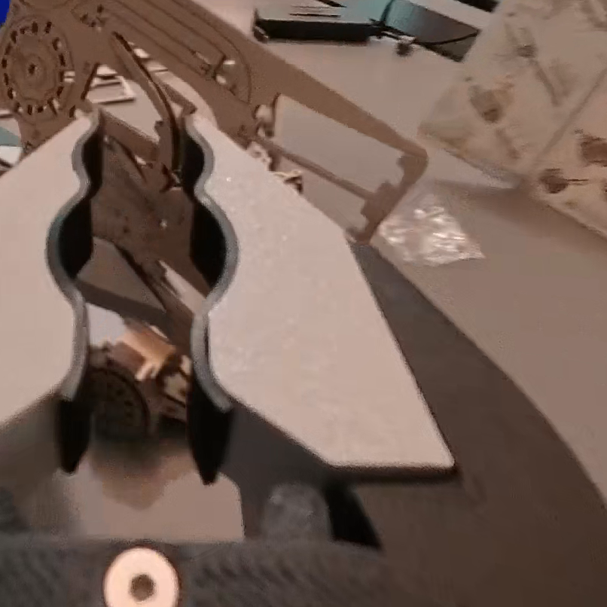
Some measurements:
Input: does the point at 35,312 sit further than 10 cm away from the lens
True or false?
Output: false
